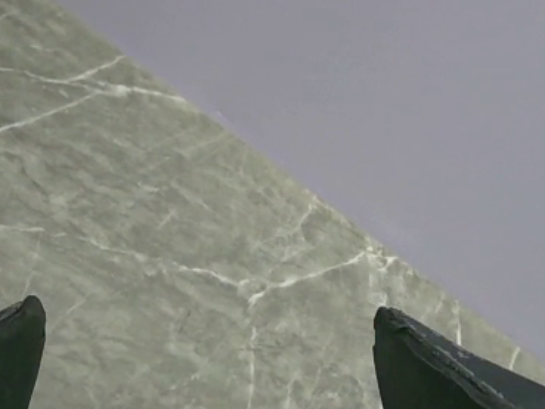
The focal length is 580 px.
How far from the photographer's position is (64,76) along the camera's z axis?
480mm

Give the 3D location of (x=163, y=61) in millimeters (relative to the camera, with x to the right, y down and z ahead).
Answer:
(-102, -132, 540)

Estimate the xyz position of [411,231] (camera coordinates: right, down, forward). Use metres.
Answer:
(0.137, 0.027, 0.586)

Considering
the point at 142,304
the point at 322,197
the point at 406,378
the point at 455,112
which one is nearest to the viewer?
the point at 406,378

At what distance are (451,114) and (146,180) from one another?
26.1 cm

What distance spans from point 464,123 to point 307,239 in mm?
167

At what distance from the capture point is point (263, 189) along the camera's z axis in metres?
0.542

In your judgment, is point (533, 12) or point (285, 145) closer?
point (533, 12)

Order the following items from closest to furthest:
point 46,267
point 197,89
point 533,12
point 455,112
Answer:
point 46,267 < point 533,12 < point 455,112 < point 197,89

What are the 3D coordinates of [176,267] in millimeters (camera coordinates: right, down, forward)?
(-73, 48, 435)

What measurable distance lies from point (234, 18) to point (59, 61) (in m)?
0.152

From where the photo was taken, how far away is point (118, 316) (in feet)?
1.263

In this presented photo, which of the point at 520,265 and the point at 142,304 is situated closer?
the point at 142,304

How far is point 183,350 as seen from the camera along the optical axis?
39.9cm

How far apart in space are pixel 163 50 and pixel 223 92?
66 millimetres

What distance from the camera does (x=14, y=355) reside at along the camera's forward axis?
4.85 inches

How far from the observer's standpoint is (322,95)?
52.4 cm

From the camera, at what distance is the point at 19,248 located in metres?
0.371

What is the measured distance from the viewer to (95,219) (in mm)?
418

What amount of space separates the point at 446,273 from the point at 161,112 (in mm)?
330

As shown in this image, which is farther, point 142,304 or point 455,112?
point 455,112

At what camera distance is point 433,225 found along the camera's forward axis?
575 millimetres

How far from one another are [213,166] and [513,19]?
26.2cm
